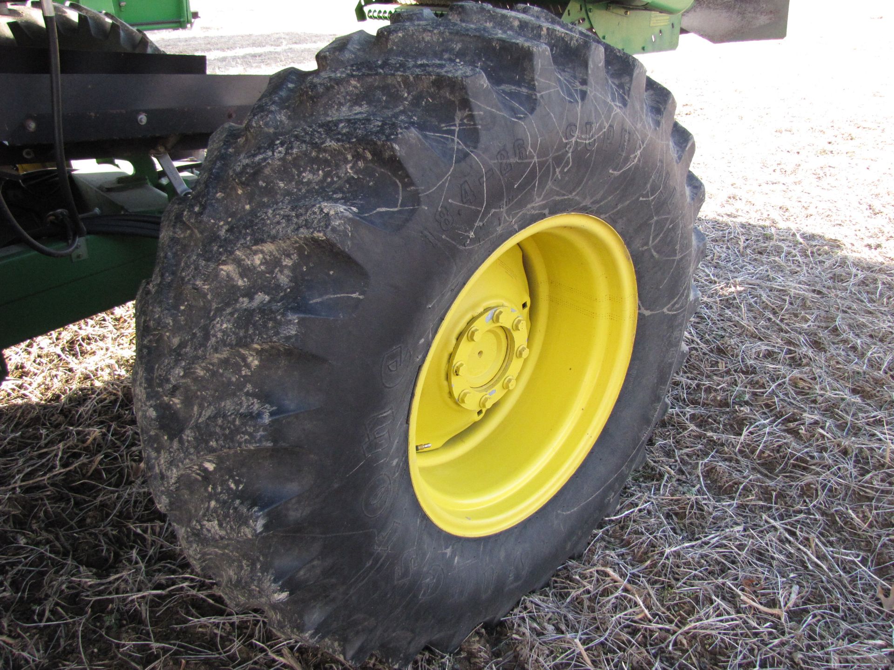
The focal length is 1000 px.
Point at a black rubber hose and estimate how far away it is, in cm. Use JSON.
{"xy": [58, 122], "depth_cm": 203.3}
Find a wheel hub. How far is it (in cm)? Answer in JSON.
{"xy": [488, 357], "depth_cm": 238.3}
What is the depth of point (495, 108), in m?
1.870
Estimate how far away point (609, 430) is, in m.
2.560
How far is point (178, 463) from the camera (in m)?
1.860
